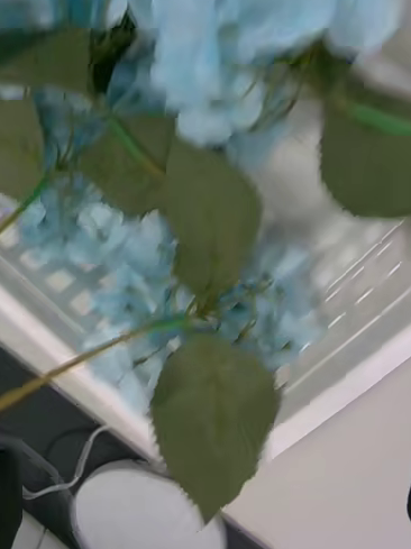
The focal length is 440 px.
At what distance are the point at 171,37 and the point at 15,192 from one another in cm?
17.4

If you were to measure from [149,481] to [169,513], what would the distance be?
0.115 meters

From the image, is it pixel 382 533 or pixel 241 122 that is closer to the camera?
pixel 241 122

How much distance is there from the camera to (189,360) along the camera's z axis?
0.298m

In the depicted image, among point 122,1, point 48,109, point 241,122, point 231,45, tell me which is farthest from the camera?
point 48,109

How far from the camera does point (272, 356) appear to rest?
327mm

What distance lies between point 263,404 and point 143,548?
1.300 metres

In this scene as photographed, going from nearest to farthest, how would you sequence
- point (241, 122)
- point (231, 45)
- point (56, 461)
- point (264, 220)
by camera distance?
point (231, 45) < point (241, 122) < point (264, 220) < point (56, 461)

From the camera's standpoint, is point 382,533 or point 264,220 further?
point 382,533

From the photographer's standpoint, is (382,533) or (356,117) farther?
(382,533)

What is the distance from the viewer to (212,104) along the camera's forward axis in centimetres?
23.7

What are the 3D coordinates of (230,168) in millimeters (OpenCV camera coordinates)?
(15, -64, 261)

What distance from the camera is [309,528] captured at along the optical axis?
0.449 meters

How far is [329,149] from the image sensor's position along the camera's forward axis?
29.6 centimetres

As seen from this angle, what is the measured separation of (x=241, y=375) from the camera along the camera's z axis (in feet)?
0.960

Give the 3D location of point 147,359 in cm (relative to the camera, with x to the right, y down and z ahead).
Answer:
(-4.3, 6.3, 33.3)

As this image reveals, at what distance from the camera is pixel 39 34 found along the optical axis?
22.5cm

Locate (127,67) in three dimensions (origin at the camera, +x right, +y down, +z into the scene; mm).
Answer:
(-46, -122, 253)

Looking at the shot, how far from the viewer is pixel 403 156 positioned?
272mm

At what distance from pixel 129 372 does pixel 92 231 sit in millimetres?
107

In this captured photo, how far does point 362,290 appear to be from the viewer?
296 millimetres

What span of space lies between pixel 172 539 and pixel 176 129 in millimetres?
1340

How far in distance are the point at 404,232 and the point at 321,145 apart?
0.083 metres
